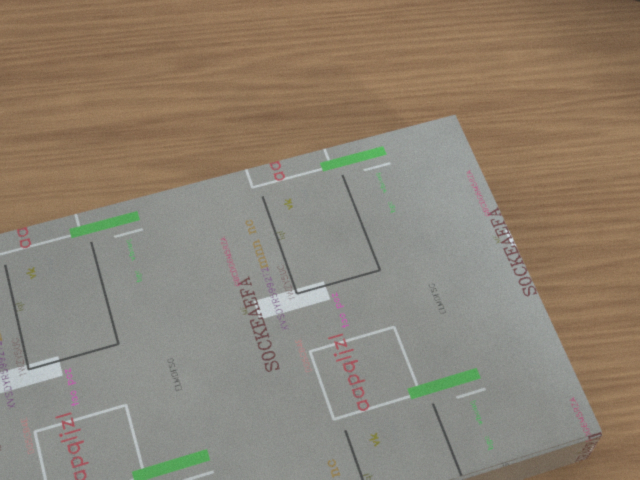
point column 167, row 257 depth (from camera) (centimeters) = 41.4
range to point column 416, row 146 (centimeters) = 43.8
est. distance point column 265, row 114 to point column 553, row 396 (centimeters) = 16.3
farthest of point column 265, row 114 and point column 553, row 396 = point column 265, row 114
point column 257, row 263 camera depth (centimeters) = 41.3
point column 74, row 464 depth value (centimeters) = 37.7
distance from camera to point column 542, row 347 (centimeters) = 40.0
